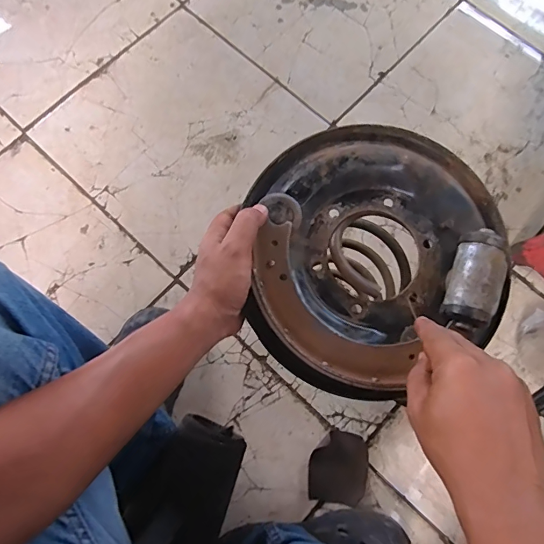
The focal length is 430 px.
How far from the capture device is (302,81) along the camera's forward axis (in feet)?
2.713

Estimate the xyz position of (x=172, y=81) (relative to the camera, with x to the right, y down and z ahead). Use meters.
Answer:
(-0.192, -0.368, 0.827)

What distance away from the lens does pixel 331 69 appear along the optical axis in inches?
32.71

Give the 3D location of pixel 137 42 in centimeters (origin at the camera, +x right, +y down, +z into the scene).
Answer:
(-26.7, -45.5, 85.2)

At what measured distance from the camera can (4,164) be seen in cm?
78.7

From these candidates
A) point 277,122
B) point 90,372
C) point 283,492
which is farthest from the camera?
point 277,122

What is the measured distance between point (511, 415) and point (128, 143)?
2.455 ft

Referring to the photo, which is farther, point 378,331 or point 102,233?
point 102,233

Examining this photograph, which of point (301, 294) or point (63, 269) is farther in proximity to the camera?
point (63, 269)

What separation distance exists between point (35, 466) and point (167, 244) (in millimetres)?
496

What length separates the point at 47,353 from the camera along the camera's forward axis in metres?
0.334

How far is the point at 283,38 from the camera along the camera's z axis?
85.0cm

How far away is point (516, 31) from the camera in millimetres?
862

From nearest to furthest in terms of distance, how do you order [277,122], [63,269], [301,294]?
[301,294] < [63,269] < [277,122]

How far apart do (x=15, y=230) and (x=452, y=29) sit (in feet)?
2.999

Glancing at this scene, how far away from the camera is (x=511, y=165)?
787mm

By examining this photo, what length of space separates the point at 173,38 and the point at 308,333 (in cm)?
73.1

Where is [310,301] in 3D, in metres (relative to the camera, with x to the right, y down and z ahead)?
(0.037, 0.029, 0.412)

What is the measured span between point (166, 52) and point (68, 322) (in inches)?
24.92

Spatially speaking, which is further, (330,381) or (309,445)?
(309,445)

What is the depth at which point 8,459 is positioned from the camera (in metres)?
0.269

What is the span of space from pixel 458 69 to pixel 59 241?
2.677ft

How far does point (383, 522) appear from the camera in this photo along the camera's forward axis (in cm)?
61.4
